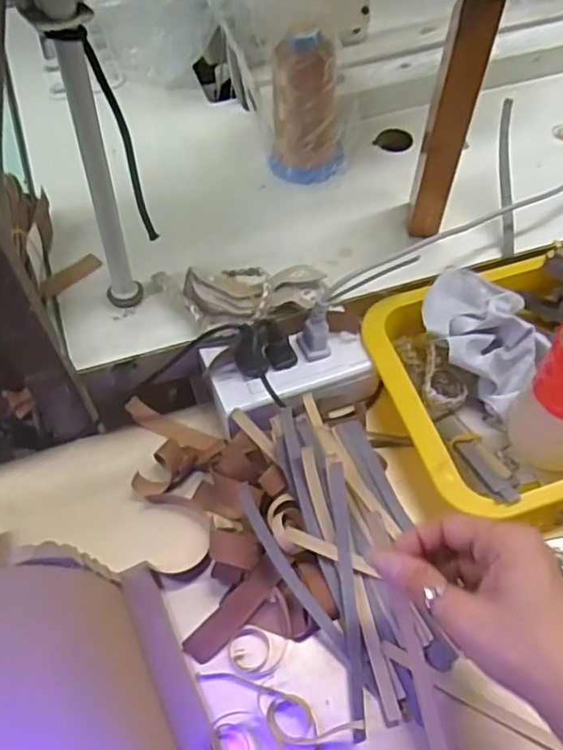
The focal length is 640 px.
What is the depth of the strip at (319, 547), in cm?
42.6
